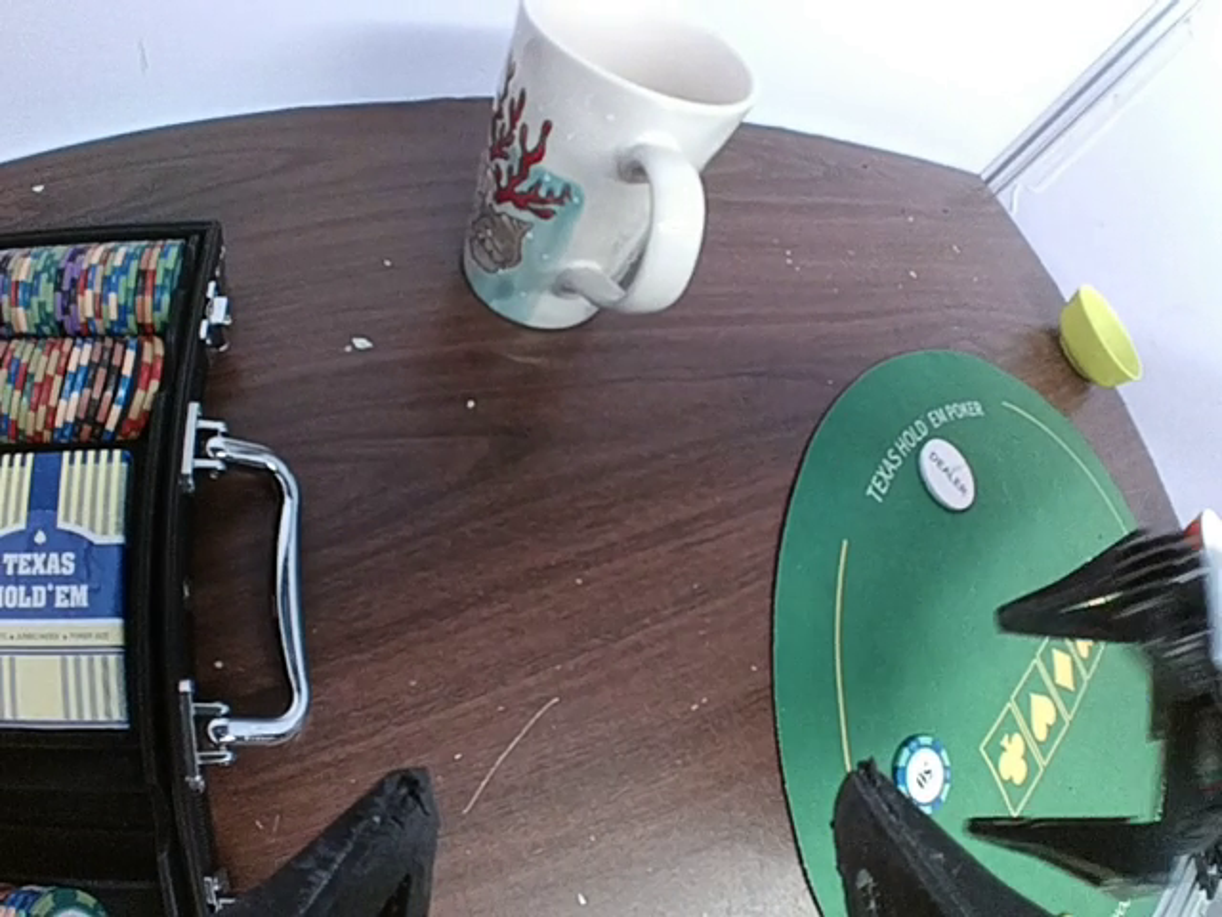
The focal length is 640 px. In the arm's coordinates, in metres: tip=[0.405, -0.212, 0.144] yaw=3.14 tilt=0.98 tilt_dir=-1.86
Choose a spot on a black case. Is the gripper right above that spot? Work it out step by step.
Black case: pixel (117, 839)
Going straight down, the gripper lands at: (489, 793)
Offset right in the picture ≈ -0.126 m
Offset up in the picture ≈ -0.034 m
Picture right, in the arm's axes = (cos(yaw), sin(yaw)) = (cos(3.14), sin(3.14)) = (-1.000, 0.002)
Picture up, in the arm's axes = (-sin(yaw), cos(yaw)) = (-0.002, -1.000)
Move = offset right × picture right + offset up × picture up = -0.126 × (-1.000, 0.002) + (-0.034) × (-0.002, -1.000) = (0.126, 0.034) m
Target = tip + move = (0.405, -0.212) + (0.126, 0.034) = (0.531, -0.178) m
Distance to move = √(0.126² + 0.034²) = 0.131 m
Lined up (within 0.02 m)? 0.131 ≥ 0.02, so no
